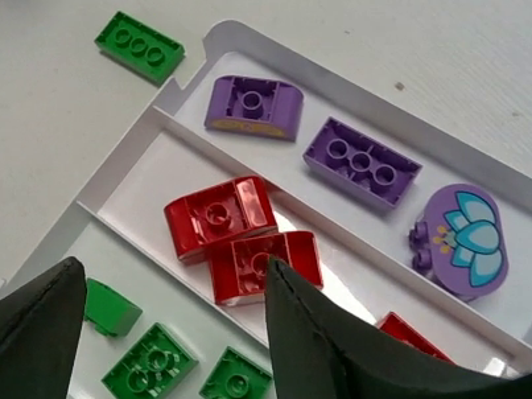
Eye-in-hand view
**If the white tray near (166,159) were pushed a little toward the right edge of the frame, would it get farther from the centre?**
no

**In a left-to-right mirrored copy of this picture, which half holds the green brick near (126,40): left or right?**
right

